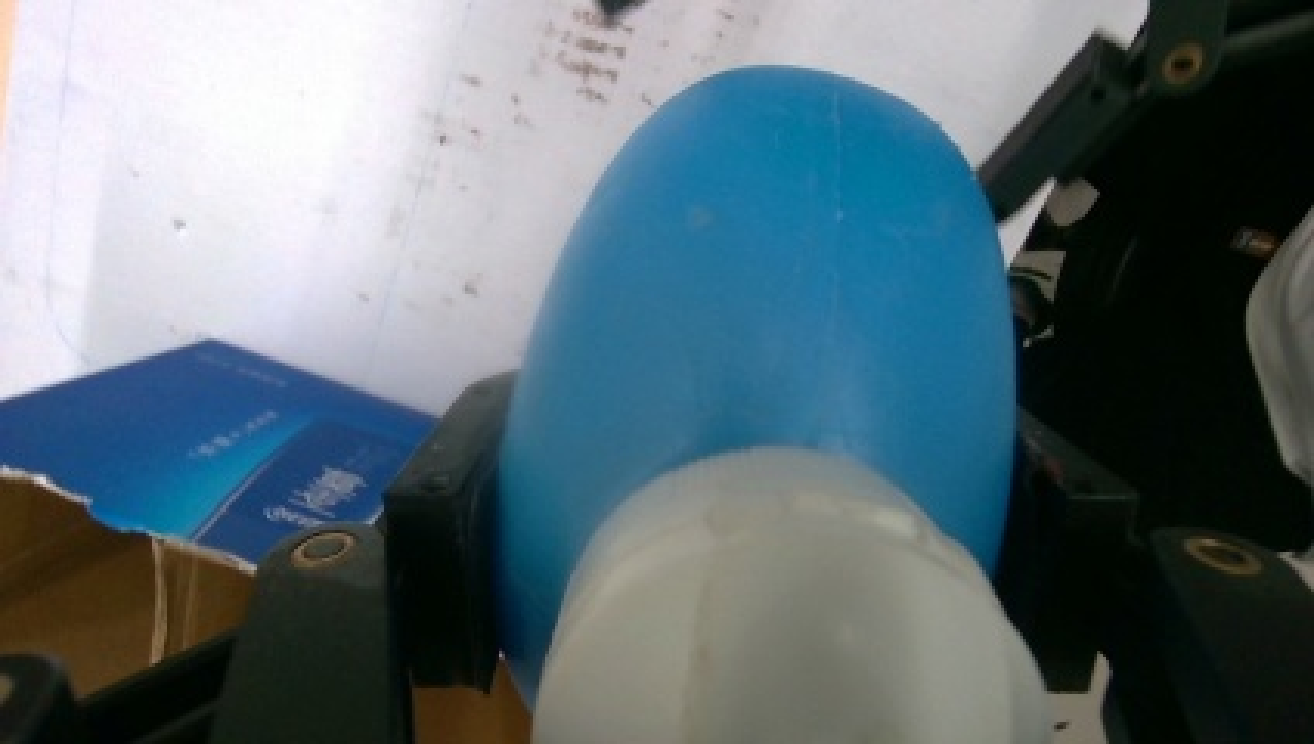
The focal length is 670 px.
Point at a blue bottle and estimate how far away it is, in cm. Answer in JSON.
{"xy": [773, 314], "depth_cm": 7.1}
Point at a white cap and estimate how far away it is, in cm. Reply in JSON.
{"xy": [782, 615], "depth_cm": 5.0}
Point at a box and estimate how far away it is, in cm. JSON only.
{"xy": [199, 451], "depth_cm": 26.9}
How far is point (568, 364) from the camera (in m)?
0.078
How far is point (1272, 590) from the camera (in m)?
0.061
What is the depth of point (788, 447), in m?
0.064
